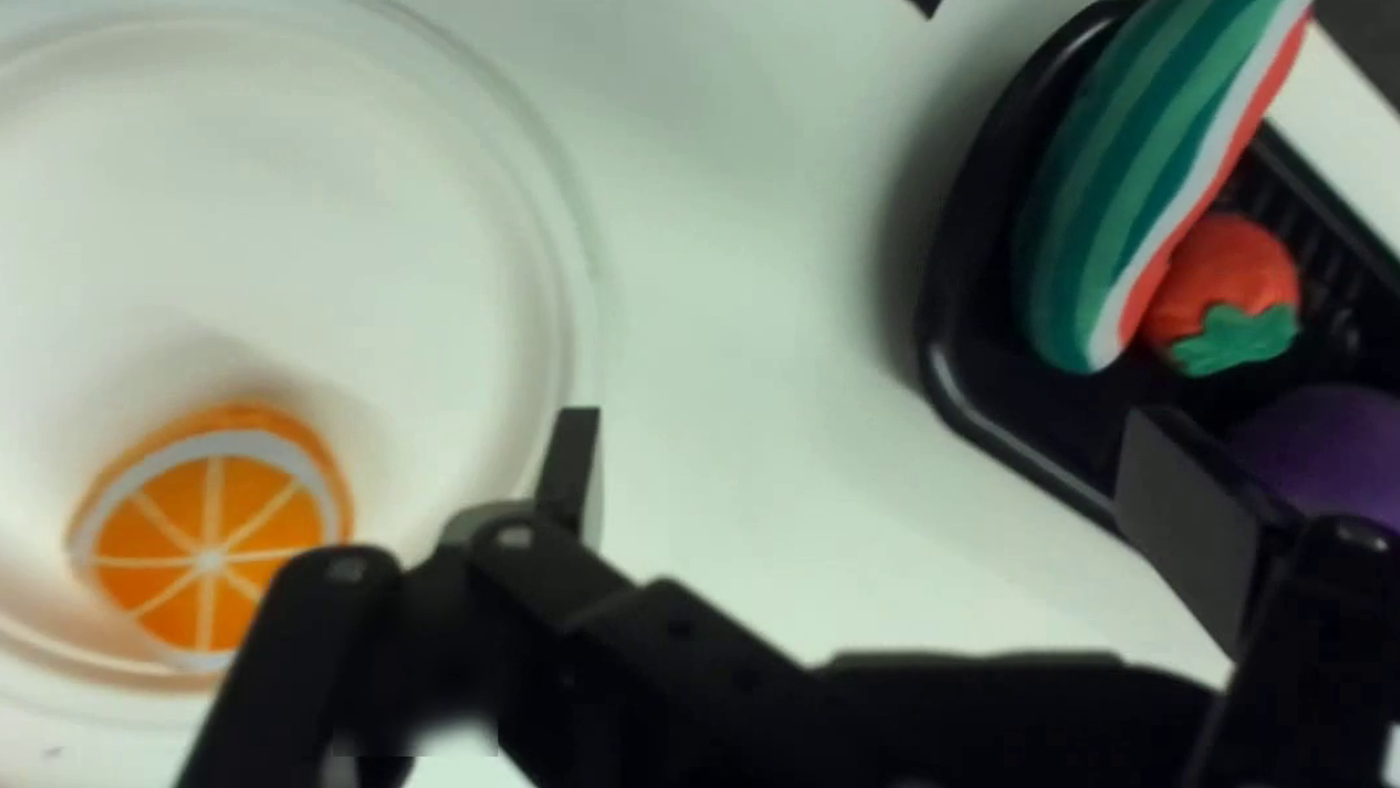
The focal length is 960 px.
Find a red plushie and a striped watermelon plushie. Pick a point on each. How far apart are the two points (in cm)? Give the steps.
Red plushie: at (1232, 270), depth ~ 31.5 cm
Striped watermelon plushie: at (1127, 173), depth ~ 26.6 cm
Gap across the image ~ 6.3 cm
Depth gap = 31.5 - 26.6 = 4.9 cm
Total distance = sqrt(gap across the image**2 + depth gap**2) = sqrt(6.3**2 + 4.9**2) = 8.0 cm
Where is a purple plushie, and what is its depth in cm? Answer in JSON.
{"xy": [1337, 453], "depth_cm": 33.3}
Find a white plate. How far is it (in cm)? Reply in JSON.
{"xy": [224, 146], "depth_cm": 23.1}
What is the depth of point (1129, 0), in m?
0.30
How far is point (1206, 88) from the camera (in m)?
0.26
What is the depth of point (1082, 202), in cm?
27.7
